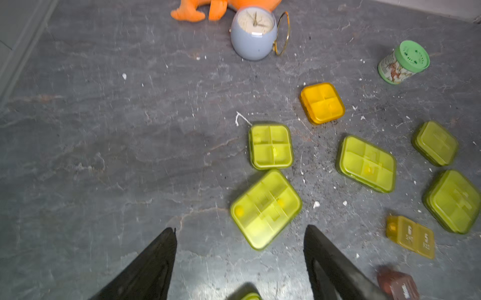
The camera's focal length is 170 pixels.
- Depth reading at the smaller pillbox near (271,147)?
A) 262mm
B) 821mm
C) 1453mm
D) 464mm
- A
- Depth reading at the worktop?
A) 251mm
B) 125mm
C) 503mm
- A
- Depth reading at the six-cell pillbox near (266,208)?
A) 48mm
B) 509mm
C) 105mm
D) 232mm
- D
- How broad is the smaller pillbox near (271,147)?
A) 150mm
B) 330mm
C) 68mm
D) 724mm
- C
